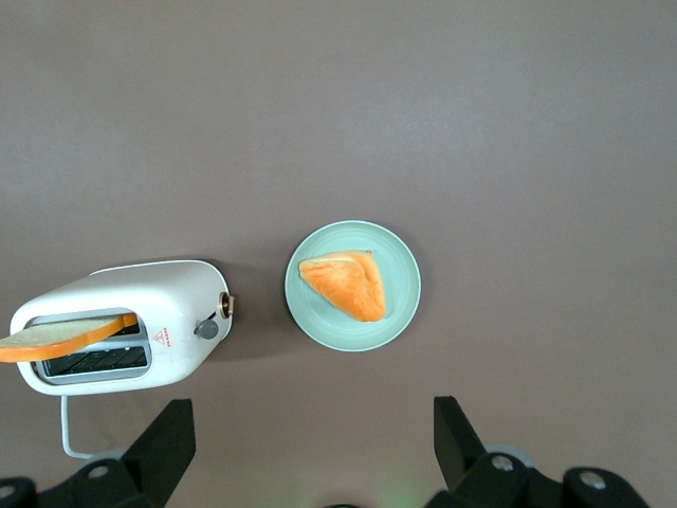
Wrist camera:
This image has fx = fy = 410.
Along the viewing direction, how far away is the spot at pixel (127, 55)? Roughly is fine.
0.57 meters.

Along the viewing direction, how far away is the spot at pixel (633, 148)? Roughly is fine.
0.58 meters.

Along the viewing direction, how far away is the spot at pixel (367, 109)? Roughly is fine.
0.58 meters.

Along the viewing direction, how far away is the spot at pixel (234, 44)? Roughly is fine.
0.57 meters.

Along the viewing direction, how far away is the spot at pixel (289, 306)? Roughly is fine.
0.61 meters.

